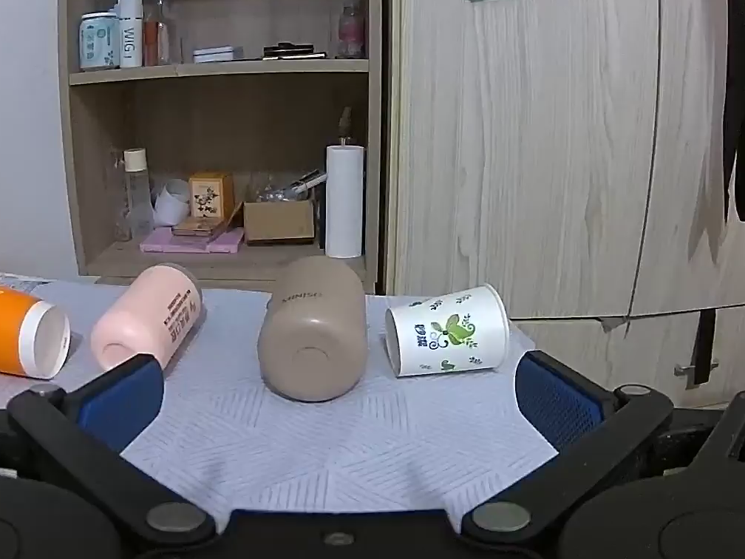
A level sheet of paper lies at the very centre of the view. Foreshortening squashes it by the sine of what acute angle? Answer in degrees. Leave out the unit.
23
